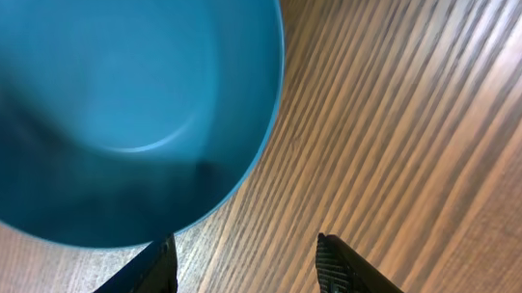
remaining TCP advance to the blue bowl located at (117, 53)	0.12 m
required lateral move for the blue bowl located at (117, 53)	left
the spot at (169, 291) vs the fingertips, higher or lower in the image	lower
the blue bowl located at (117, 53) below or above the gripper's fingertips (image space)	above
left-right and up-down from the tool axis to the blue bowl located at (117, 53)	0.09 m to the left; 0.04 m up
